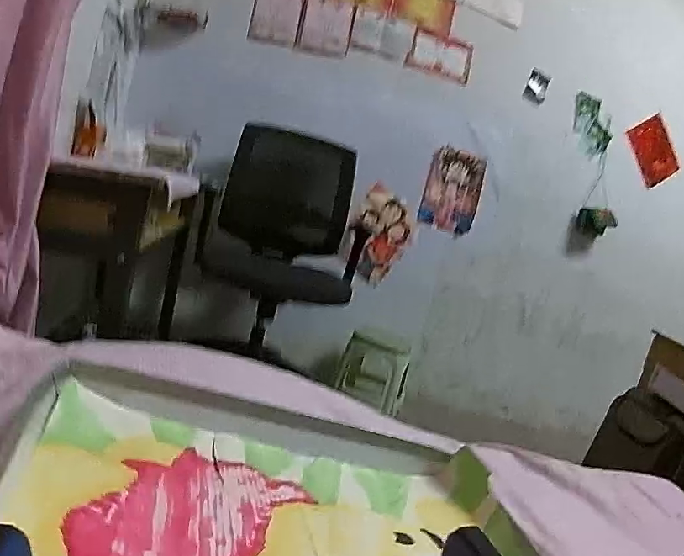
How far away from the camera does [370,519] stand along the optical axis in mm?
340

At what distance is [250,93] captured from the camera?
79.12 inches

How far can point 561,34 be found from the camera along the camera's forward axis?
218.4cm

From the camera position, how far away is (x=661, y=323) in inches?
99.11

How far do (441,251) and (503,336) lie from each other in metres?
0.508

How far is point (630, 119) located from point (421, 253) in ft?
4.609

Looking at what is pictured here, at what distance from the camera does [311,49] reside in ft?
6.637

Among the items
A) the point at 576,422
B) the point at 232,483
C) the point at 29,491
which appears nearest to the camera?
the point at 29,491

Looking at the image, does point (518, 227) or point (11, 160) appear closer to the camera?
point (11, 160)

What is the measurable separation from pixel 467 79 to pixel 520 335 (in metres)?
1.187

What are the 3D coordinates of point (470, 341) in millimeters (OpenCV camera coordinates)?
(597, 270, 2337)

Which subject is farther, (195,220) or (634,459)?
(195,220)

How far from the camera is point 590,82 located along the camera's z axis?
2242mm

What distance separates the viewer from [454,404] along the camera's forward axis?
2.376 meters

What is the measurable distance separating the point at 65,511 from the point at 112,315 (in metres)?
0.767

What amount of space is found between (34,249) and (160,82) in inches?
51.92

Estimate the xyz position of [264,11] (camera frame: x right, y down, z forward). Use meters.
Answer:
(-0.263, -1.137, 1.963)

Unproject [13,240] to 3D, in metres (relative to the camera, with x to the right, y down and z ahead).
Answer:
(-0.564, -0.089, 0.775)

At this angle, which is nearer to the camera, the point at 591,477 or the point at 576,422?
the point at 591,477

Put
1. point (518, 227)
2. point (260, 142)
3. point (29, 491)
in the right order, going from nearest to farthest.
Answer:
point (29, 491) → point (260, 142) → point (518, 227)

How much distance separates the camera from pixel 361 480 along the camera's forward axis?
394 millimetres

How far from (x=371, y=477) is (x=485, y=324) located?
2036 mm

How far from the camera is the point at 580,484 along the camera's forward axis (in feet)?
1.864
